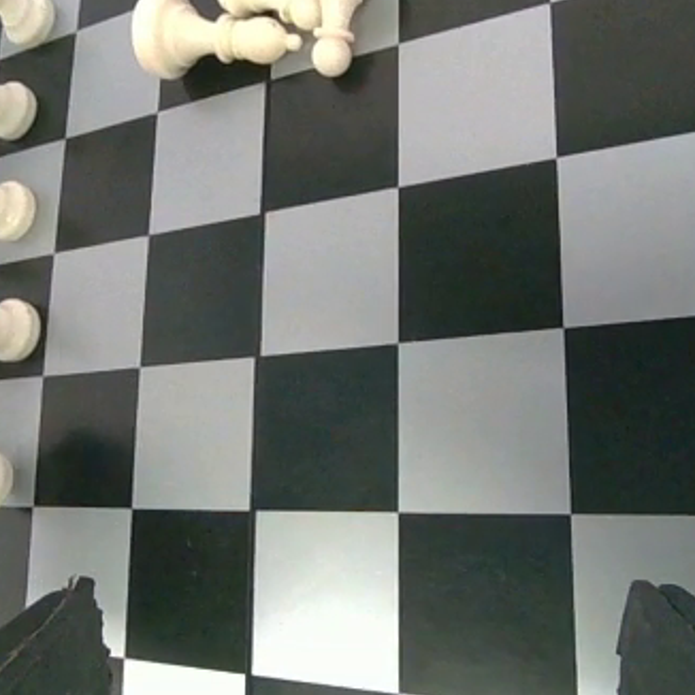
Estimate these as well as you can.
| the board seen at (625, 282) z distance from camera | 14.0 cm |
| lateral move to align with the board | Right: 4.4 cm |
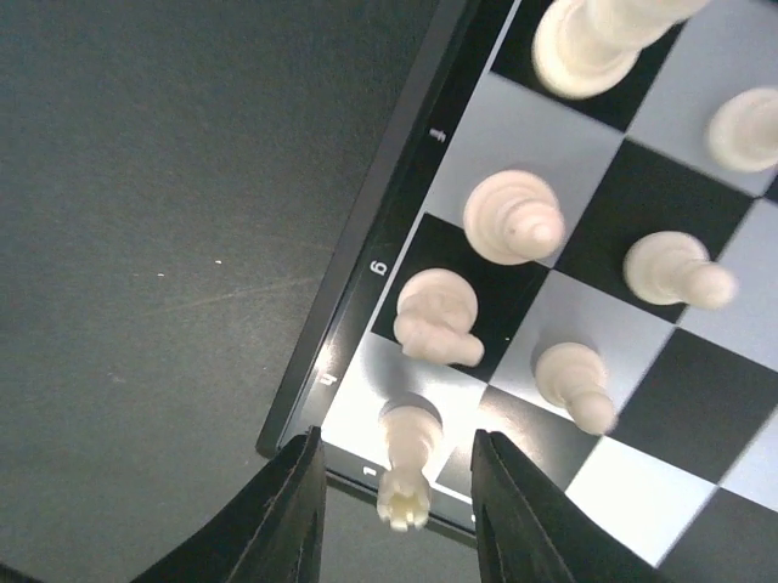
| the board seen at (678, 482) z distance from camera | 11.7 cm |
| lateral move to align with the board | Right: 7.0 cm |
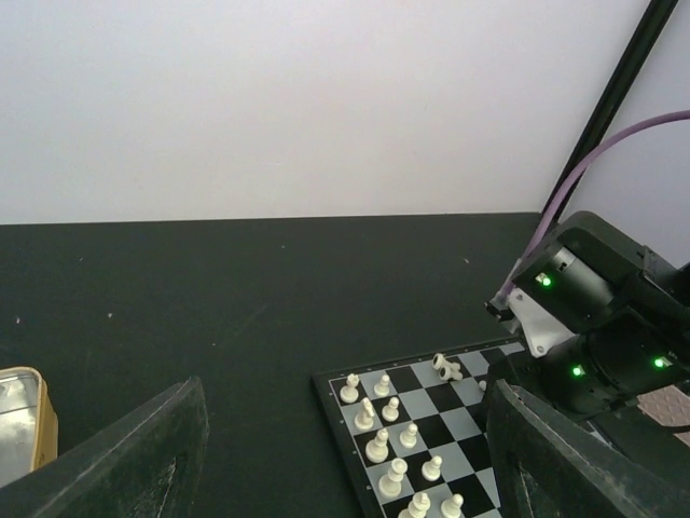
| the board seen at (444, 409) z distance from camera | 42.4 cm |
| lateral move to align with the board | Right: 9.5 cm |
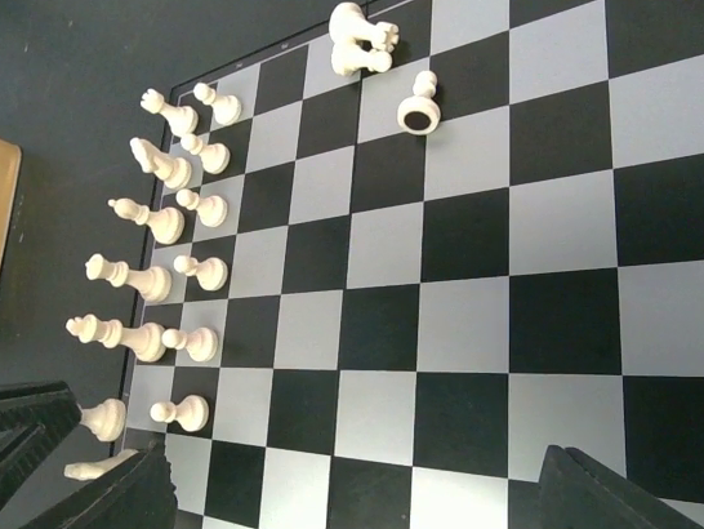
| the board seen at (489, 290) z distance from camera | 16.6 cm |
| lateral move to align with the board | Right: 4.4 cm |
